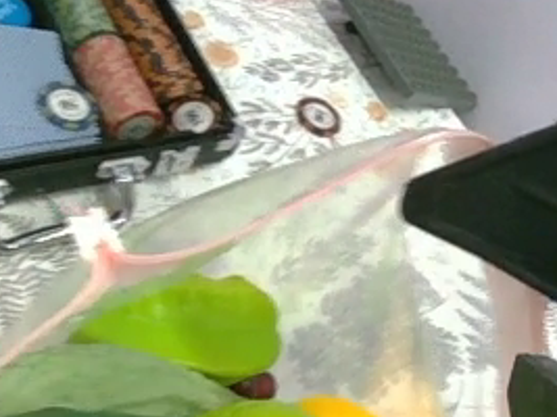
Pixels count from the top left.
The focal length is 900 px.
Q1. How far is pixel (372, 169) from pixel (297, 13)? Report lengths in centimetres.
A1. Best guess: 56.1 centimeters.

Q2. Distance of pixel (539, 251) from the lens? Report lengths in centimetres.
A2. Looks like 24.4 centimeters.

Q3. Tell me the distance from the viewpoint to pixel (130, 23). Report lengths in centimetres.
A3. 65.6 centimeters.

